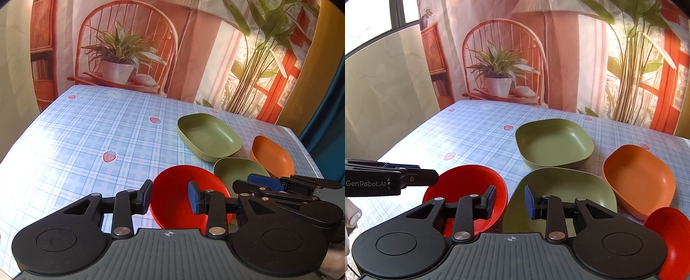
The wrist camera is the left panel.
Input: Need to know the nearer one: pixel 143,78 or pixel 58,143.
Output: pixel 58,143
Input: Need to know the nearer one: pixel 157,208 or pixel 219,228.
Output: pixel 219,228
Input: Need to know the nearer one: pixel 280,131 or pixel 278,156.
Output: pixel 278,156
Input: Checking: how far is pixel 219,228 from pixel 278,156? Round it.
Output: approx. 44 centimetres
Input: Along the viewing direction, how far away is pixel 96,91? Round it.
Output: approx. 46 centimetres
